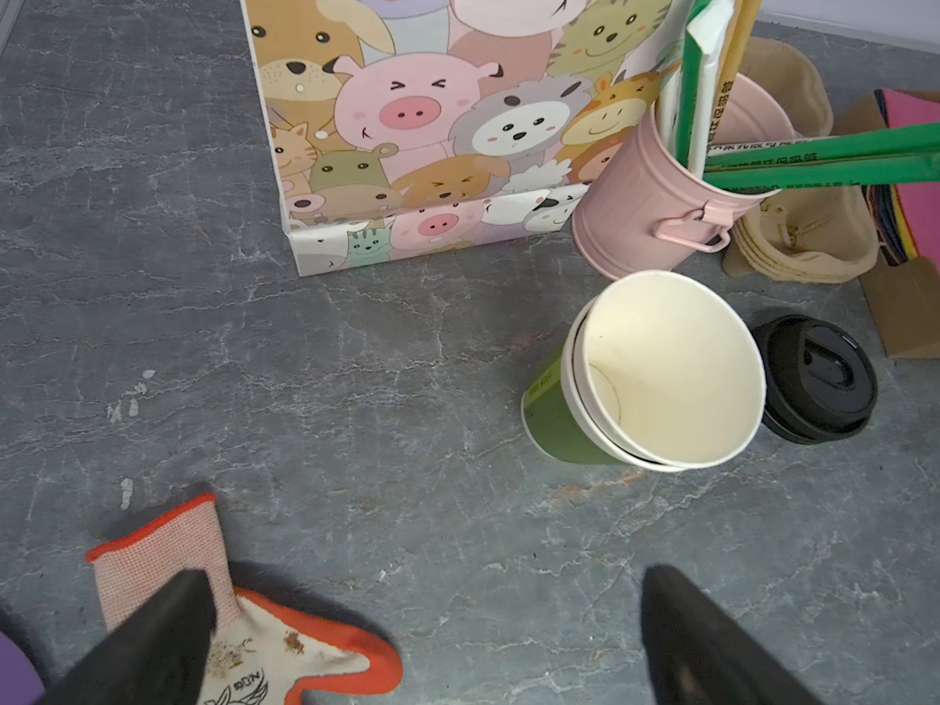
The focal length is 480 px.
the black lid horizontal side vs hand = right
the black lid depth along approach from the gripper tips (cm) = 21.8
